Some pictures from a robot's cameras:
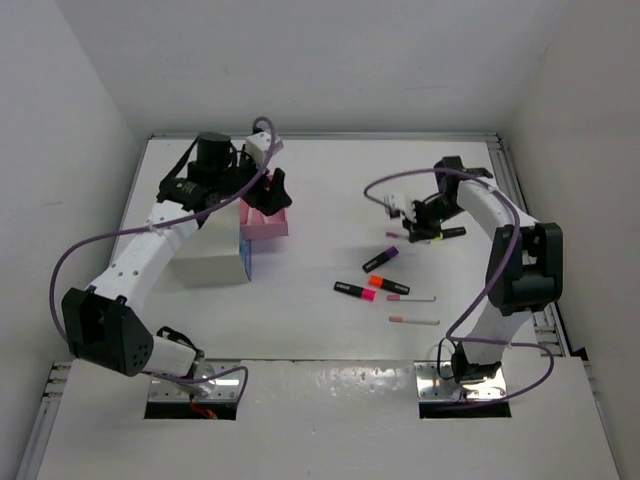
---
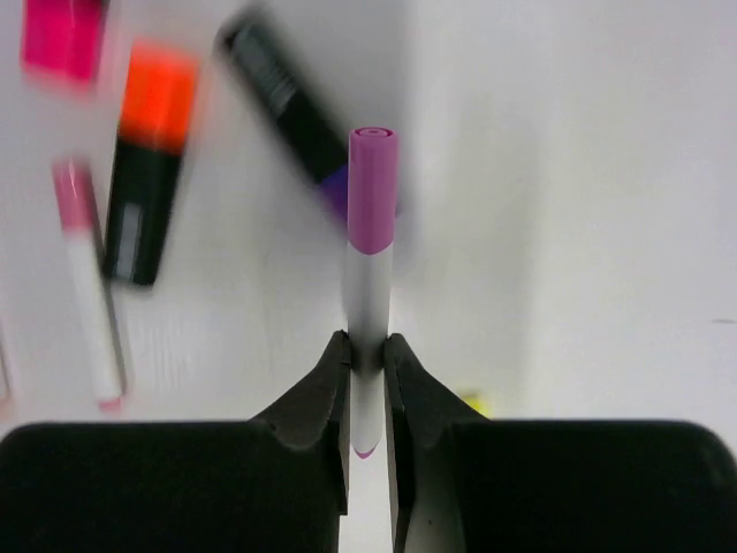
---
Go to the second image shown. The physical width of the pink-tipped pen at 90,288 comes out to 0.015 metres.
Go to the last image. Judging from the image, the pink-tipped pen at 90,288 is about 0.126 metres long.
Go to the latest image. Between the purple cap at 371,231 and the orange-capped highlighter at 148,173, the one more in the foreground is the purple cap.
